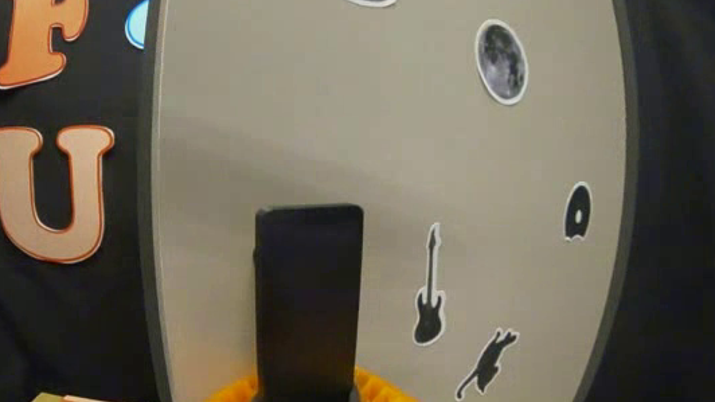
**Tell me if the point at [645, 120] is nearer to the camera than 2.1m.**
yep

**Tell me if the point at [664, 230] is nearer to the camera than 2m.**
yep

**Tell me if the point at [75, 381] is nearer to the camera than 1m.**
yep

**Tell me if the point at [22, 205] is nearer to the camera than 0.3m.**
nope

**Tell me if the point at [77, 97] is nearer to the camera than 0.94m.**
yep

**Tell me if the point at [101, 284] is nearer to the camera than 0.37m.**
nope

